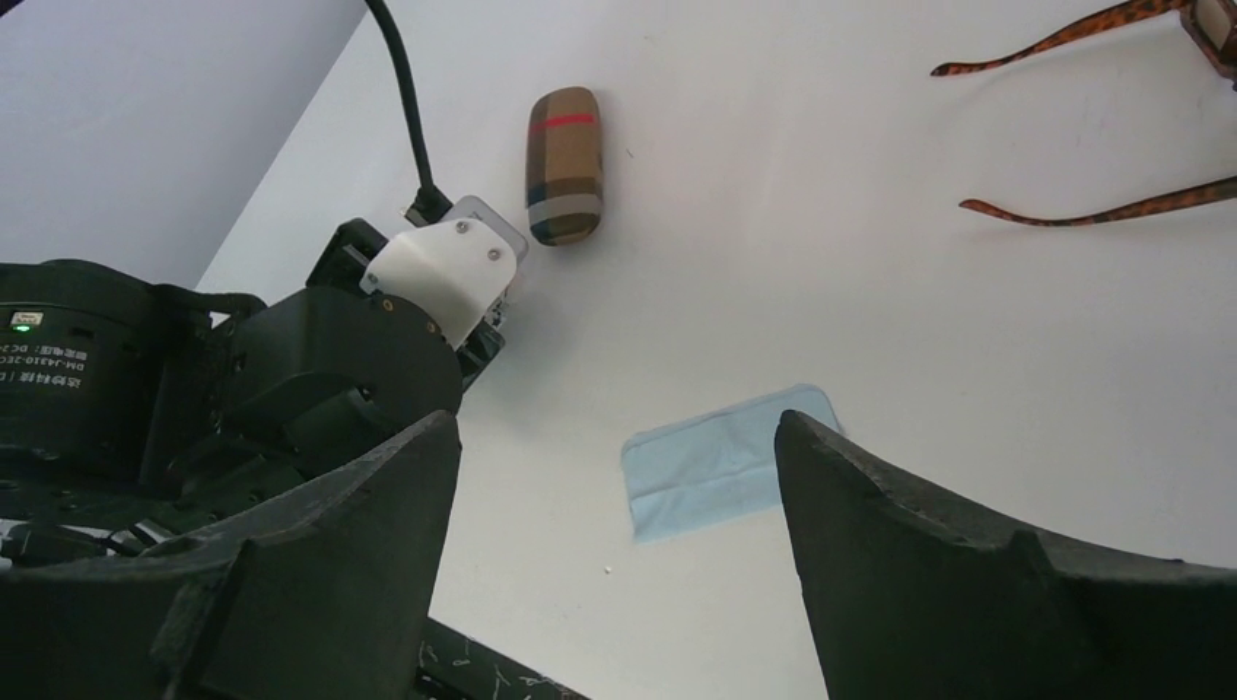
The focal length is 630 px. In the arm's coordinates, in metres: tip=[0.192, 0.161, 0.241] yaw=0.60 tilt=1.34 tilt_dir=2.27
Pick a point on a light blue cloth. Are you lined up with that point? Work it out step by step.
Light blue cloth: pixel (698, 463)
Where the gripper would land if lowered vertically: (775, 547)
Offset right in the image ≈ -0.042 m
Offset up in the image ≈ 0.053 m
Image right, in the arm's axes = (cos(yaw), sin(yaw)) = (cos(0.60), sin(0.60)) = (0.825, 0.565)
Image up, in the arm's axes = (-sin(yaw), cos(yaw)) = (-0.565, 0.825)
Move = offset right × image right + offset up × image up = -0.042 × (0.825, 0.565) + 0.053 × (-0.565, 0.825) = (-0.065, 0.020) m
Target = tip + move = (0.192, 0.161) + (-0.065, 0.020) = (0.127, 0.181) m
Length of the move = √((-0.065)² + 0.020²) = 0.068 m
Lined up (within 0.02 m)? 0.068 ≥ 0.02, so no
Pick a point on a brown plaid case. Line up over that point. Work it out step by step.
Brown plaid case: pixel (565, 124)
Where the gripper would land if lowered vertically: (775, 547)
Offset right in the image ≈ -0.133 m
Offset up in the image ≈ 0.338 m
Image right, in the arm's axes = (cos(yaw), sin(yaw)) = (cos(0.60), sin(0.60)) = (0.825, 0.565)
Image up, in the arm's axes = (-sin(yaw), cos(yaw)) = (-0.565, 0.825)
Move = offset right × image right + offset up × image up = -0.133 × (0.825, 0.565) + 0.338 × (-0.565, 0.825) = (-0.301, 0.204) m
Target = tip + move = (0.192, 0.161) + (-0.301, 0.204) = (-0.109, 0.365) m
Length of the move = √((-0.301)² + 0.204²) = 0.364 m
Lined up before the move (within 0.02 m)? 0.364 ≥ 0.02, so no
